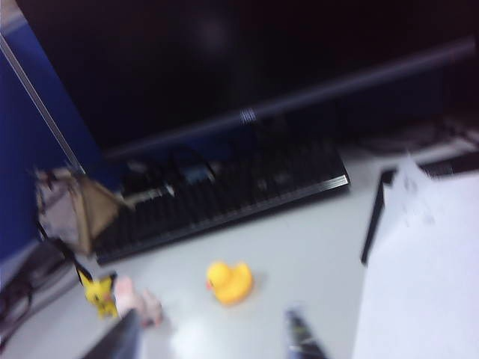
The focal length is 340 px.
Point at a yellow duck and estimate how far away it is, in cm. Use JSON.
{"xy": [230, 284], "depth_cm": 38.1}
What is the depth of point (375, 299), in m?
0.319
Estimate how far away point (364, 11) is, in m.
0.424
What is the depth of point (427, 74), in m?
0.552
